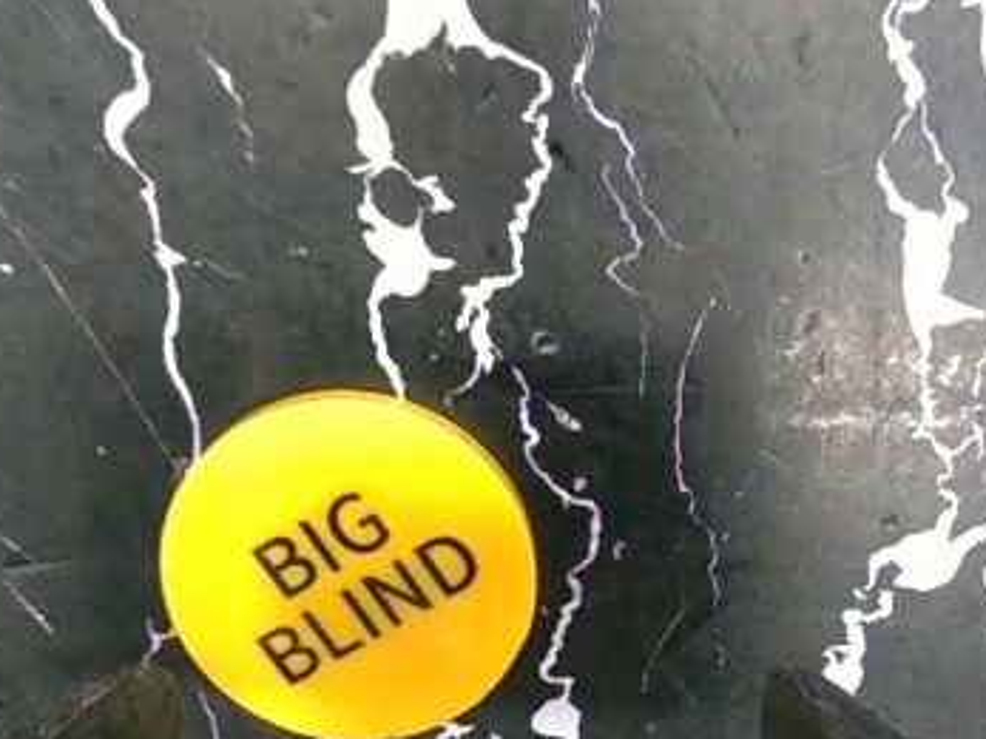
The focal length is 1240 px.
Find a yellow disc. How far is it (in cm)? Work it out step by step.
Position in the image: (348, 564)
Opposite edges: (160, 567), (538, 567)
Apparent size = 538 - 160 = 378 px
Physical size ~ 5.0 cm
Distance = focal length * physical size / apparent size = 1240 * 5.0 / 378 = 16.4 cm
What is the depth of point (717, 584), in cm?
17.0
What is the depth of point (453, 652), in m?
0.17
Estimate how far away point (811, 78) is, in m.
0.14
